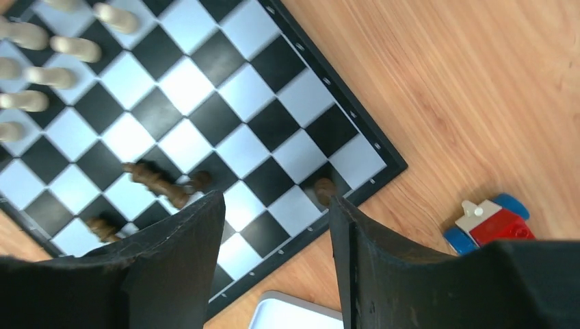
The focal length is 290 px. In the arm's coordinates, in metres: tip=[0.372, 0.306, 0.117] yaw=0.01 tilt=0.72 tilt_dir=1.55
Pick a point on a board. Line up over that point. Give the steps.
Board: at (212, 94)
Where the gripper would land: (278, 168)
Offset right in the image ≈ -0.049 m
Offset up in the image ≈ 0.057 m
Image right, in the arm's axes = (cos(yaw), sin(yaw)) = (cos(0.01), sin(0.01)) = (1.000, 0.010)
Image up, in the arm's axes = (-sin(yaw), cos(yaw)) = (-0.010, 1.000)
Move = offset right × image right + offset up × image up = -0.049 × (1.000, 0.010) + 0.057 × (-0.010, 1.000) = (-0.050, 0.057) m
Goal = tip + move = (0.372, 0.306) + (-0.050, 0.057) = (0.322, 0.363) m
Distance to move = √((-0.050)² + 0.057²) = 0.076 m
Lined up to begin with (within 0.02 m)? 0.076 ≥ 0.02, so no
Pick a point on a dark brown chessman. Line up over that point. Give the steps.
Dark brown chessman: at (143, 176)
Where the gripper would land: (278, 168)
Offset right in the image ≈ -0.101 m
Offset up in the image ≈ -0.003 m
Image right, in the arm's axes = (cos(yaw), sin(yaw)) = (cos(0.01), sin(0.01)) = (1.000, 0.010)
Image up, in the arm's axes = (-sin(yaw), cos(yaw)) = (-0.010, 1.000)
Move = offset right × image right + offset up × image up = -0.101 × (1.000, 0.010) + (-0.003) × (-0.010, 1.000) = (-0.101, -0.004) m
Goal = tip + move = (0.372, 0.306) + (-0.101, -0.004) = (0.271, 0.302) m
Distance to move = √((-0.101)² + (-0.004)²) = 0.101 m
Lined up to begin with (within 0.02 m)? 0.101 ≥ 0.02, so no
